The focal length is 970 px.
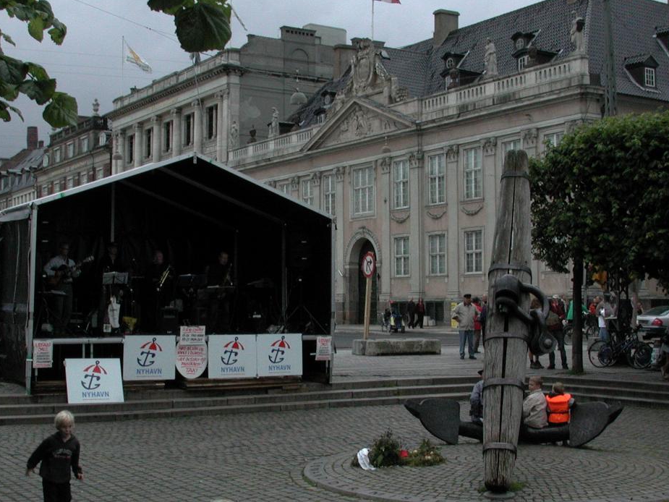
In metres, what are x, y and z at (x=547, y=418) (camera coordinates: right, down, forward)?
(2.82, 2.21, 12.65)

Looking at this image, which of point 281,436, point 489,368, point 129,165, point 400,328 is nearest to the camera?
point 489,368

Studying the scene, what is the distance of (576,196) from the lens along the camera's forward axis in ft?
70.7

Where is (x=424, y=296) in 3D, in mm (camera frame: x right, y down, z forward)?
(4898, 2470, 52622)

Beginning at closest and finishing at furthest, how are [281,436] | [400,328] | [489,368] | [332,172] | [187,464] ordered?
1. [489,368]
2. [187,464]
3. [281,436]
4. [400,328]
5. [332,172]

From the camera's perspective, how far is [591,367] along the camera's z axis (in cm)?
2478

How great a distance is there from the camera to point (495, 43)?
5329cm

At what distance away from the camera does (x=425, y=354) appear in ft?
93.3

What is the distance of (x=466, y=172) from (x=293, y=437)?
37.2 m

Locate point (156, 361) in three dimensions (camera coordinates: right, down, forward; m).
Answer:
(-3.27, 2.02, 17.69)

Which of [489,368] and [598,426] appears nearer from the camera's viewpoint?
[489,368]

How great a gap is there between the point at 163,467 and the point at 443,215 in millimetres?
41007

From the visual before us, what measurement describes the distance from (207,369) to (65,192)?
4.17m

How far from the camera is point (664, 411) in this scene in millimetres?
17838

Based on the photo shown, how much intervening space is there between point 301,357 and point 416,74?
40.8 m

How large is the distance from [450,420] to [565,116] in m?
34.1

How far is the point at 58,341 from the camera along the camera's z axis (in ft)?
55.2

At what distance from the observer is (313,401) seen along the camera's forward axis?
18419 mm

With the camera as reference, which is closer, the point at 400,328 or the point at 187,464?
the point at 187,464

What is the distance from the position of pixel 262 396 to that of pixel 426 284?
34587mm

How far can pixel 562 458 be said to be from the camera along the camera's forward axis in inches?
454

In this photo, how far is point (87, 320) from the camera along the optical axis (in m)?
19.2

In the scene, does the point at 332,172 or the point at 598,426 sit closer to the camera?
the point at 598,426
